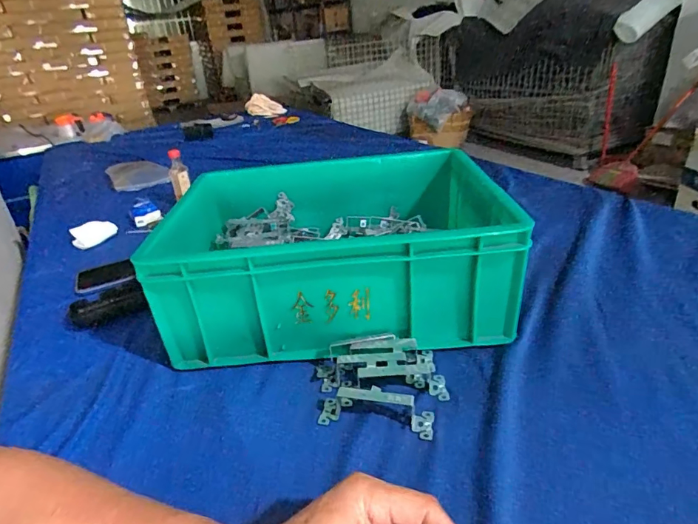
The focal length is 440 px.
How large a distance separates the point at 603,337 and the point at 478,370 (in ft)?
0.500

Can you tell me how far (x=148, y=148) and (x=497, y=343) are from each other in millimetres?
1478

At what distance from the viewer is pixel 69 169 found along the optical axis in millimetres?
1354

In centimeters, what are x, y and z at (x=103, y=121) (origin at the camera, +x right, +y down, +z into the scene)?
(-93.8, -53.4, 165.3)

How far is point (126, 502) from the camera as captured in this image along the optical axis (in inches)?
11.89

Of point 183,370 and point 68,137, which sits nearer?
point 183,370

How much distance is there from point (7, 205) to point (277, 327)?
1514 mm

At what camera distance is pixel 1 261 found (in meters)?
1.240

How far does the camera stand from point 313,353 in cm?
50.4

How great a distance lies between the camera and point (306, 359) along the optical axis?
0.501 meters

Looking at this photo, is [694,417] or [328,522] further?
[694,417]

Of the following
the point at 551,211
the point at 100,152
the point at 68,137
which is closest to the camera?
the point at 551,211

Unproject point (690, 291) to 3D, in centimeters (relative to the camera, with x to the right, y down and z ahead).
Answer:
(41.4, 3.5, 55.5)

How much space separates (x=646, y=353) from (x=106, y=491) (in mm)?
513

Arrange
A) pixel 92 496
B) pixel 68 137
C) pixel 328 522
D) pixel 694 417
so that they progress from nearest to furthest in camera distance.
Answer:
pixel 328 522
pixel 92 496
pixel 694 417
pixel 68 137

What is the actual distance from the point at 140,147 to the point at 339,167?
119.8 centimetres

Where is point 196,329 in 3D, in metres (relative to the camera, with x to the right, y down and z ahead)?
(-0.167, 0.074, 0.478)

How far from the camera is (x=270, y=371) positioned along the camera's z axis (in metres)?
0.489

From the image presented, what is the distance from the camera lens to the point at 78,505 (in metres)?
0.293

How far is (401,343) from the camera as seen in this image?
0.472 metres

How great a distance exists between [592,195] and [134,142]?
57.90 inches

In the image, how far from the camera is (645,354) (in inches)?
18.65

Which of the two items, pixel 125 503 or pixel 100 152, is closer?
pixel 125 503
